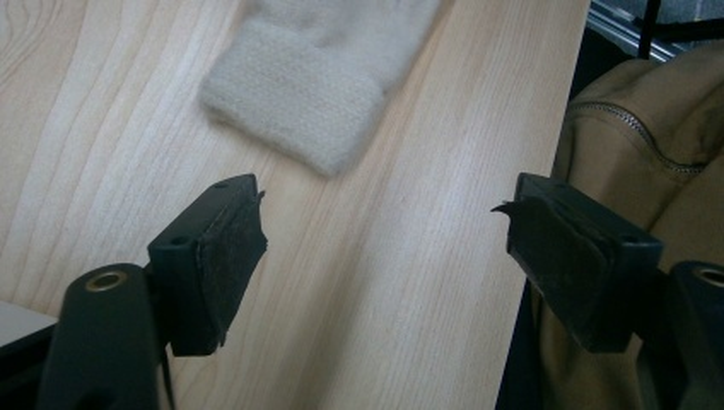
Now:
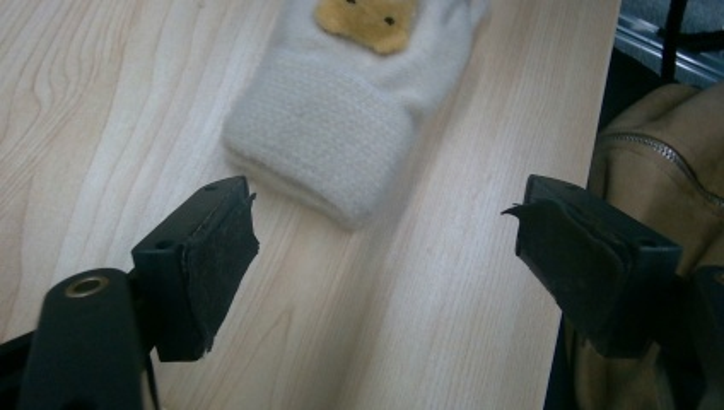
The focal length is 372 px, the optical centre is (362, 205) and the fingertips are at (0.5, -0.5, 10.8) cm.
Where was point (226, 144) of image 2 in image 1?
[202, 100]
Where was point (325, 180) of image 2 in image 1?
[303, 141]
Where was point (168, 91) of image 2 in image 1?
[138, 31]
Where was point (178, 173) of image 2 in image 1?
[149, 116]
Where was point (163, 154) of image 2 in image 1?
[132, 96]
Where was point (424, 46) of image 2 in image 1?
out of view
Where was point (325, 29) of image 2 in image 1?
out of view
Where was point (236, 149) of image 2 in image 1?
[213, 107]
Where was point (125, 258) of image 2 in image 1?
[93, 201]
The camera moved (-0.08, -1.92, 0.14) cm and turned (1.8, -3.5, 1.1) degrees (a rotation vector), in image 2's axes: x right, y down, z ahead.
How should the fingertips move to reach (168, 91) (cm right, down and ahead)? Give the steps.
In image 1: (138, 31)
Lens distortion: small
Corrected for the turn = (138, 31) rotated by (-1.8, 3.5, -1.1) degrees = (168, 54)
Shift in y = 54 − 91 = -37 px
Pixels from centre = 54 − 205 = -151 px
Depth = (focal length × move down − pixels from centre × move ahead) / shift = (372 × (-1.92) − (-151) × 0.14) / (-37) = (-714.24 − (-21.14)) / (-37) = -693.1 / (-37) = 18.7 cm
Right of the camera = (x − centre x) × depth / focal length = (168 − 362) × 18.7 / 372 = -9.8 cm
Down from the camera = (y − centre y) × depth / focal length = (91 − 205) × 18.7 / 372 = -5.7 cm
Offset = (right, down, depth) − fingertips = (-9.8, -5.7, 18.7) − (0.5, -0.5, 10.8) = (-10.3, -5.2, 7.9) cm
Is that point where the fingertips would close? no
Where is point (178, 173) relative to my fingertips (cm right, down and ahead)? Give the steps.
In image 1: (149, 116)
Lens distortion: small
Corrected for the turn = (149, 116) rotated by (-1.8, 3.5, -1.1) degrees = (178, 135)
Shift in y = 135 − 173 = -38 px
Pixels from centre = 135 − 205 = -70 px
Depth = (focal length × move down − pixels from centre × move ahead) / shift = (372 × (-1.92) − (-70) × 0.14) / (-38) = (-714.24 − (-9.8)) / (-38) = -704.44 / (-38) = 18.5 cm
Right of the camera = (x − centre x) × depth / focal length = (178 − 362) × 18.5 / 372 = -9.2 cm
Down from the camera = (y − centre y) × depth / focal length = (173 − 205) × 18.5 / 372 = -1.6 cm
Offset = (right, down, depth) − fingertips = (-9.2, -1.6, 18.5) − (0.5, -0.5, 10.8) = (-9.7, -1.1, 7.7) cm
Is that point where the fingertips would close? no
